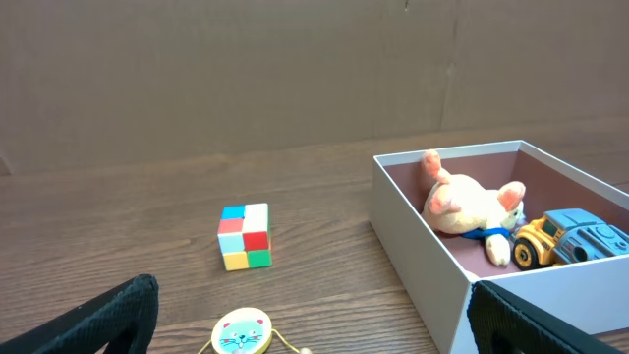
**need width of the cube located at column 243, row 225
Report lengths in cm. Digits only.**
5.0

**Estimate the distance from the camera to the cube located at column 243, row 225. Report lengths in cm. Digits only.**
32.4

